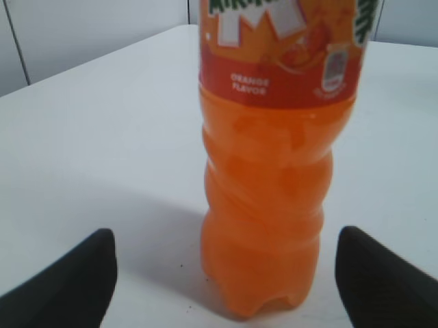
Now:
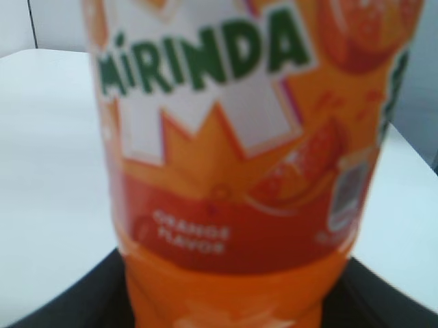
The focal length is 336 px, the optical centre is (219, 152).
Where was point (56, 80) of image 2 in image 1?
hidden
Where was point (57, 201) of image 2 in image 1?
hidden
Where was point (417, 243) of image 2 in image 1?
out of view
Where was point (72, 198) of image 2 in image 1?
hidden
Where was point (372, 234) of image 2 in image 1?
out of view
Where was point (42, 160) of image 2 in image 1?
hidden
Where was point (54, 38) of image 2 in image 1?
hidden
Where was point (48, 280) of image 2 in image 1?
hidden
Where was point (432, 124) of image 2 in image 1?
out of view
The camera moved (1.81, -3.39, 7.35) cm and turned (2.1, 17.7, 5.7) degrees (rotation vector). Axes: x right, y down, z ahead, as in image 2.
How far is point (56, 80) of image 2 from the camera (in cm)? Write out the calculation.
Match in image 1: hidden, so can't triangulate
Estimated depth ≈ 50.6 cm
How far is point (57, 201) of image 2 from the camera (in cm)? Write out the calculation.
Match in image 1: hidden, so can't triangulate
Estimated depth ≈ 26.3 cm
